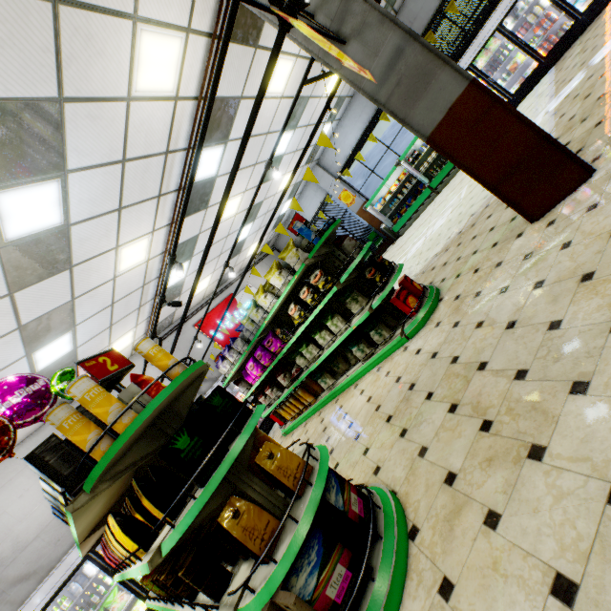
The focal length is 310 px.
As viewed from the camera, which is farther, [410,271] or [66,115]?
[410,271]

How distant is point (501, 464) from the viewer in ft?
6.05

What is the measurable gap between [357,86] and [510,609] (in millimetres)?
4439

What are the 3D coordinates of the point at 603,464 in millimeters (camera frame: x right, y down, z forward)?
(1361, 725, 1394)

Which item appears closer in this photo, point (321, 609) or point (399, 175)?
point (321, 609)

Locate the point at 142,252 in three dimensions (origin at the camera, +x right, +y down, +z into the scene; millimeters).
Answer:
(-3515, -1144, 6598)

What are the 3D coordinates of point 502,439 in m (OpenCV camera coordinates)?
(1.26, 0.86, 1.95)

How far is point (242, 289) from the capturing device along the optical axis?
14.0 metres

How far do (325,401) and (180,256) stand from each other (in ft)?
17.9

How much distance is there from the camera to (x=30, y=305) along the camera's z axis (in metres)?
4.86

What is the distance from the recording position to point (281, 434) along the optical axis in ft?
25.8

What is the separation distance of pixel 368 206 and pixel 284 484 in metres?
12.5

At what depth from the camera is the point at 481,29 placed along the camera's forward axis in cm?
965

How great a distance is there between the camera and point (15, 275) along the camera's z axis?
4.28 m

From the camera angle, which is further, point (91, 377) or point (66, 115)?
point (66, 115)

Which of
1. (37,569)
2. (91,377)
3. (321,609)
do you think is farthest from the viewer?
(37,569)

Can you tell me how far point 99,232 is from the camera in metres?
5.12

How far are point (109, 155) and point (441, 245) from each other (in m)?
6.07

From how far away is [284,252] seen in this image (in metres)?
5.02

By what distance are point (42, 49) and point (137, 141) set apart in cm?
166

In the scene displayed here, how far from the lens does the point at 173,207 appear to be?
648cm

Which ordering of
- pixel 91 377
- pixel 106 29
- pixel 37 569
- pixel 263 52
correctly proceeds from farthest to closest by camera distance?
pixel 37 569 > pixel 263 52 > pixel 106 29 > pixel 91 377

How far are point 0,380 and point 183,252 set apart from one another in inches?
204
